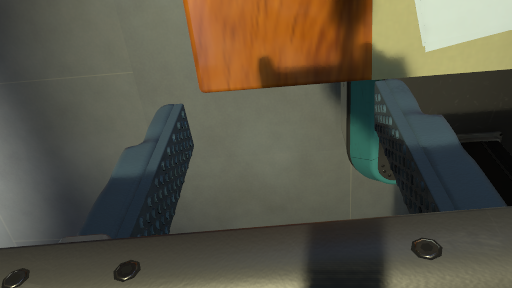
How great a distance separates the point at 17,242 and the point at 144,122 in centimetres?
73.3

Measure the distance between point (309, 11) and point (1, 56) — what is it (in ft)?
3.613

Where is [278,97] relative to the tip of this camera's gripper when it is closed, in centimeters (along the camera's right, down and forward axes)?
(5.4, -12.0, 103.6)

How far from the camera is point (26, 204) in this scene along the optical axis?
144.1 cm

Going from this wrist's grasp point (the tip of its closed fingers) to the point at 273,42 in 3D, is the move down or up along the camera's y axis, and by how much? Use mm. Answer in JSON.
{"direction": "up", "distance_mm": 80}

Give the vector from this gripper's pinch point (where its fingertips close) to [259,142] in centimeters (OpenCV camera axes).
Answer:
(0.1, 0.7, 111.5)

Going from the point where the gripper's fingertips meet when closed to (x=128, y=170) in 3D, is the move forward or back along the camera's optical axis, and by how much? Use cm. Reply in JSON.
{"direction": "back", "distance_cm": 3.8}

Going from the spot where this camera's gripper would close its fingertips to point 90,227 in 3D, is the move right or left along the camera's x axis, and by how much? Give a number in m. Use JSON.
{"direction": "left", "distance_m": 0.050}

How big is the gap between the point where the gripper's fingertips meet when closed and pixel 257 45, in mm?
235

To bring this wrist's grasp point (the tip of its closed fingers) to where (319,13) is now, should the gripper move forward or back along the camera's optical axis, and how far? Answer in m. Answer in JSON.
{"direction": "forward", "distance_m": 0.205}

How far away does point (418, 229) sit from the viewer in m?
0.072

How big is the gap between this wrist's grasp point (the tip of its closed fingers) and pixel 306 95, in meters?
1.045

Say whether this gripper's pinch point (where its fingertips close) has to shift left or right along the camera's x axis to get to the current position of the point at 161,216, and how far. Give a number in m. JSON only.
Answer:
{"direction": "left", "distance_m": 0.037}

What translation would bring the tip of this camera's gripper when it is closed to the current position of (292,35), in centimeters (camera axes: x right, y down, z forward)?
(2.3, -8.6, 21.6)

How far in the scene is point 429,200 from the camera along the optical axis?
101mm

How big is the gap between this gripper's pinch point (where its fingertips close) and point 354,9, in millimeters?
240

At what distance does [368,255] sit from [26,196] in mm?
1574

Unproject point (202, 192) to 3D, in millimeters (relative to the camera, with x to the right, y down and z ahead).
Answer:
(-174, 158, 1385)

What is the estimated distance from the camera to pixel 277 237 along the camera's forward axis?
75 millimetres

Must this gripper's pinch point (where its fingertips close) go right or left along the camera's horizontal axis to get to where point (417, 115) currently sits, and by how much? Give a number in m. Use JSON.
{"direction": "right", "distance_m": 0.039}
